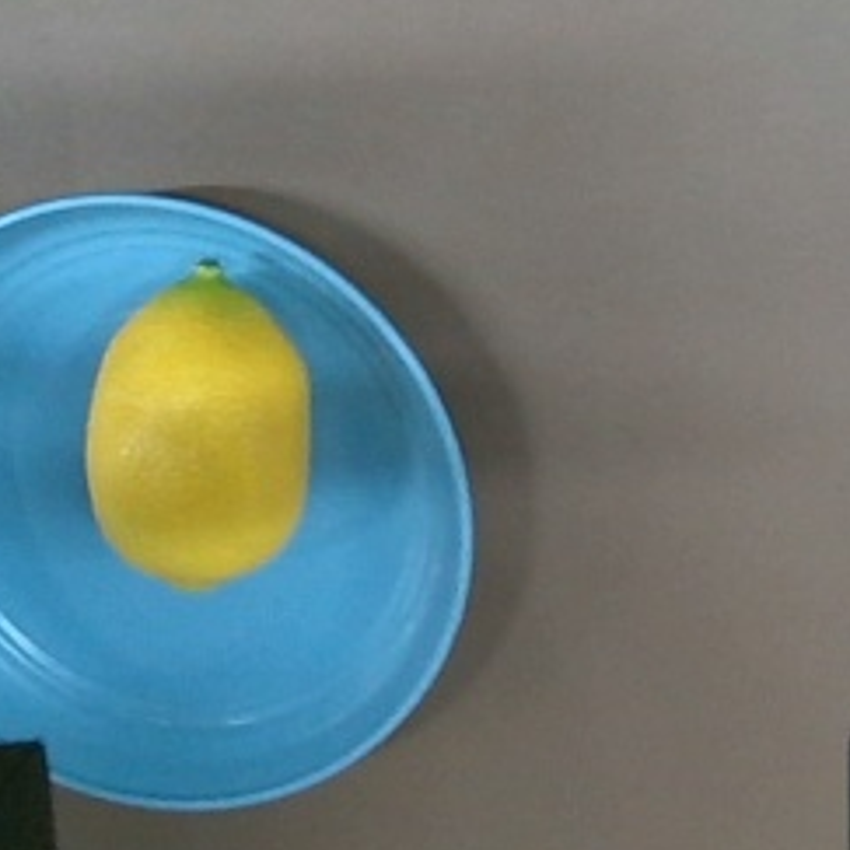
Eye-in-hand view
Determine the physical width of the lemon. Measure in cm. Digits only. 5.9
How long is the lemon please (cm)? Digits only. 8.9
Can you see whether the lemon or the blue plate at [236, 694] is farther from the camera? blue plate
